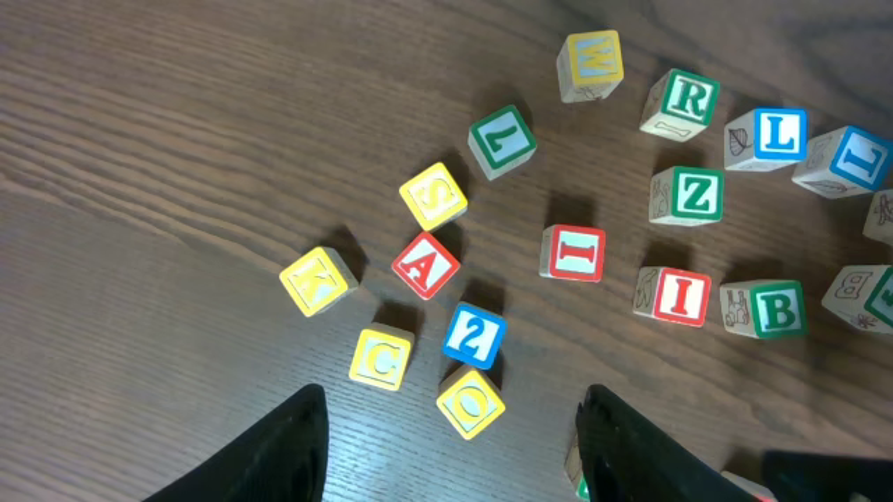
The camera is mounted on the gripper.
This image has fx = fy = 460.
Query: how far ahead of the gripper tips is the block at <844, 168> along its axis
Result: 7.2 inches
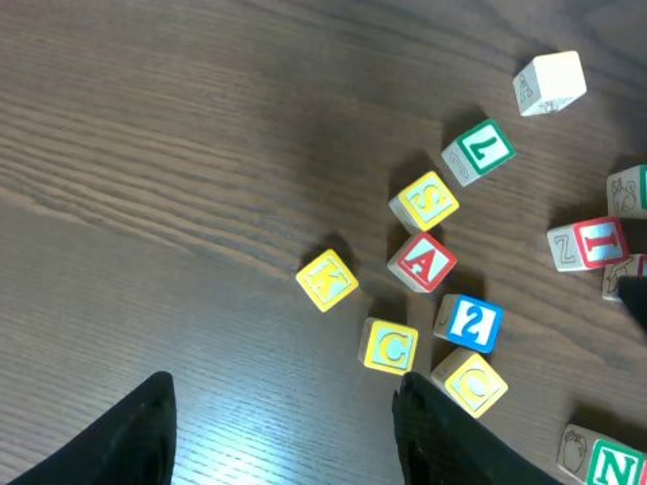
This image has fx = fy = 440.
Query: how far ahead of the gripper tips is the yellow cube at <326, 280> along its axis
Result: 6.7 inches
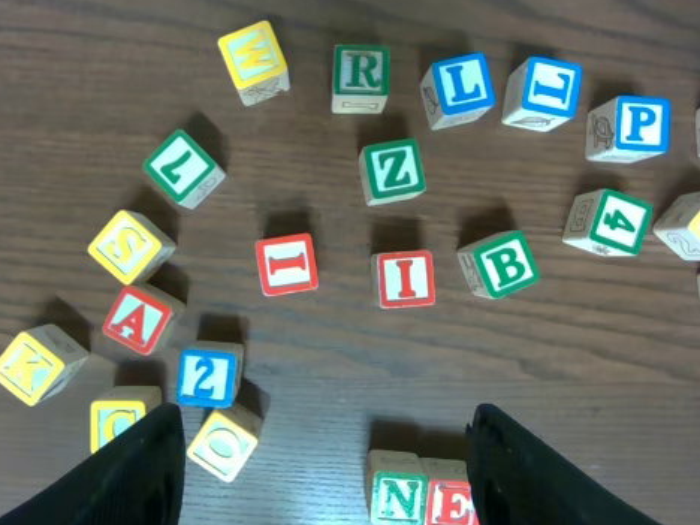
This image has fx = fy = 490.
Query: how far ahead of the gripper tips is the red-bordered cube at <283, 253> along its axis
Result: 6.5 inches
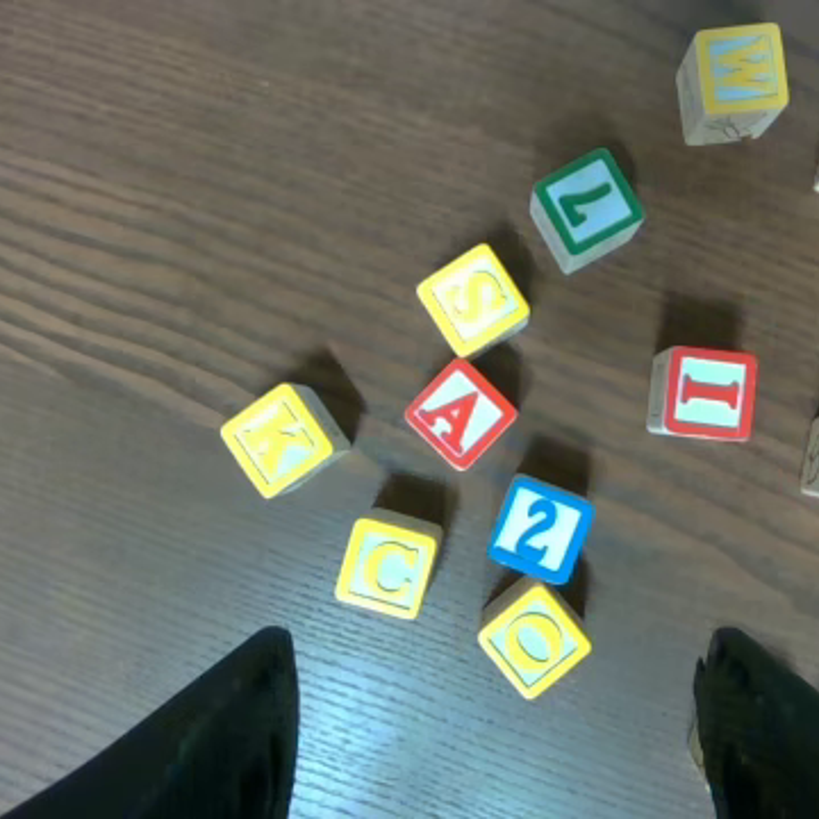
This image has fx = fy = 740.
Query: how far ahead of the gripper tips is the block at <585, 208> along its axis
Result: 7.5 inches
